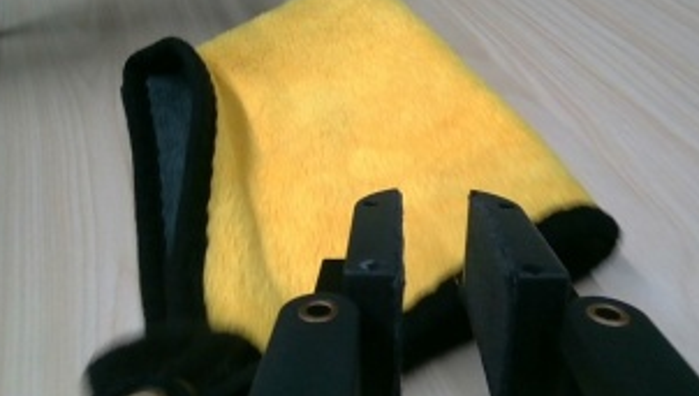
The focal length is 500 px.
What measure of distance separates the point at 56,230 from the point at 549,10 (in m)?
0.26

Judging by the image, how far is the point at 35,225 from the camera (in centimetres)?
23.4

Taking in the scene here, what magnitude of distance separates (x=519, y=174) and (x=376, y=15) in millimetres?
125

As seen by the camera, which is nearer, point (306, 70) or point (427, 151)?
point (427, 151)

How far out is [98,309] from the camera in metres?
0.20

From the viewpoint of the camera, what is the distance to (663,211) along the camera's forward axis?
6.72 inches

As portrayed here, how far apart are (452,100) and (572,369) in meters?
0.16

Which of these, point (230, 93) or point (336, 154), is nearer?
point (336, 154)

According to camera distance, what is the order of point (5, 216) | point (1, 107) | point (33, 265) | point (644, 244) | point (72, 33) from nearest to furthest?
1. point (644, 244)
2. point (33, 265)
3. point (5, 216)
4. point (1, 107)
5. point (72, 33)

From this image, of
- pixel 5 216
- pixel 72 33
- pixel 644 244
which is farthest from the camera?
pixel 72 33

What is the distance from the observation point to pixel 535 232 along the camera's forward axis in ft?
0.27

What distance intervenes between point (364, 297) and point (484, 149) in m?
0.13

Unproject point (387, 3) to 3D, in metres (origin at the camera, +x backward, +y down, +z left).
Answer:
(-0.260, -0.101, -0.020)

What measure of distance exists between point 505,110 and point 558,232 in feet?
0.25

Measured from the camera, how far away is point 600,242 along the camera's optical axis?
0.14m

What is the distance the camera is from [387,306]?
75 mm

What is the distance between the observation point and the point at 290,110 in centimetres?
23.4

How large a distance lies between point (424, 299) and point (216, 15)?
0.25 meters

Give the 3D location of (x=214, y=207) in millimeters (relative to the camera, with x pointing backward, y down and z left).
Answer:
(-203, 4, 53)

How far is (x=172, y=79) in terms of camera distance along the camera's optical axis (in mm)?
254

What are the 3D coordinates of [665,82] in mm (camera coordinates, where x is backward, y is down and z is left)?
(-207, -50, -136)

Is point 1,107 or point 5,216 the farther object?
point 1,107

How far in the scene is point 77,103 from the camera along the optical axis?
0.29 meters
